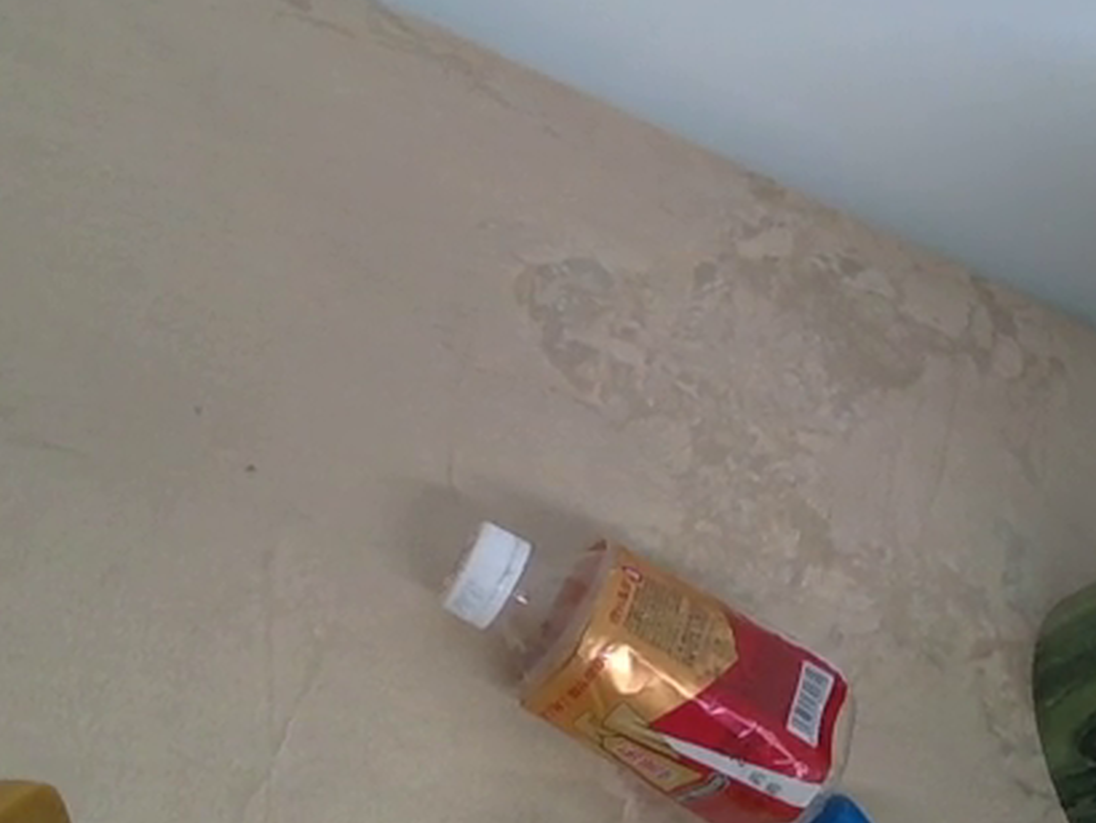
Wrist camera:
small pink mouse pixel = can't see any small pink mouse
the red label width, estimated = 58 mm
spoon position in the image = spoon not found
